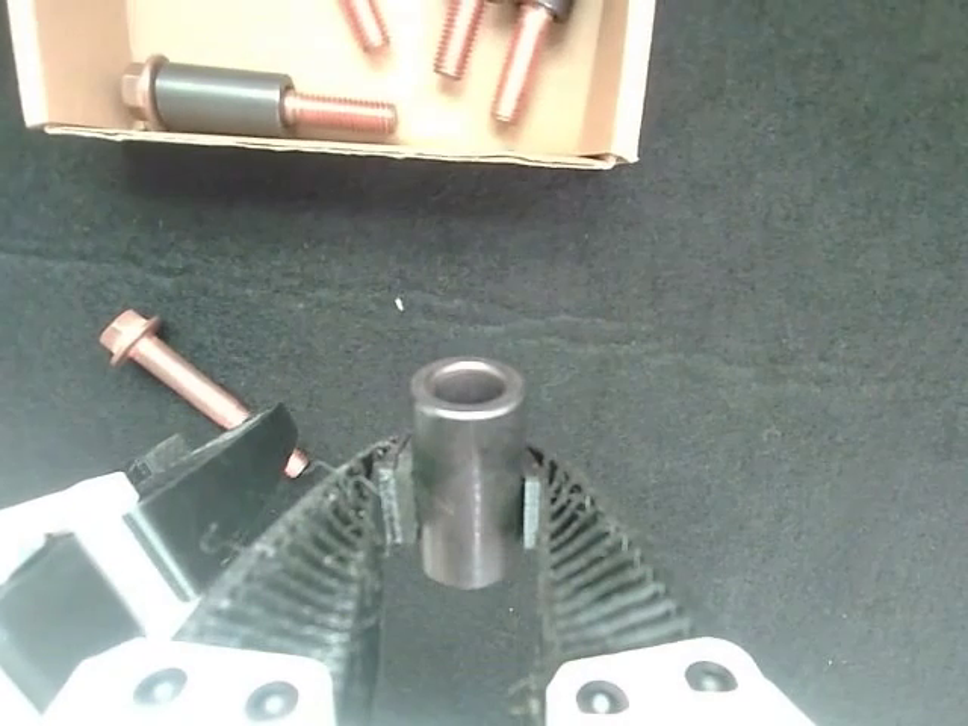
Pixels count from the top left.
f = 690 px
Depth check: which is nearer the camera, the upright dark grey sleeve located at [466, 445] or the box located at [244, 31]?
the upright dark grey sleeve
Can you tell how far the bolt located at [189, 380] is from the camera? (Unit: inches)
8.7 inches
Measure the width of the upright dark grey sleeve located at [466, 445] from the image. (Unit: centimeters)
1.9 centimeters
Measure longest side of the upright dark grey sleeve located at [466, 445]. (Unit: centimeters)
4.2 centimeters
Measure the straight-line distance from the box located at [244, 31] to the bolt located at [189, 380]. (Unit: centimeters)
10.6 centimeters
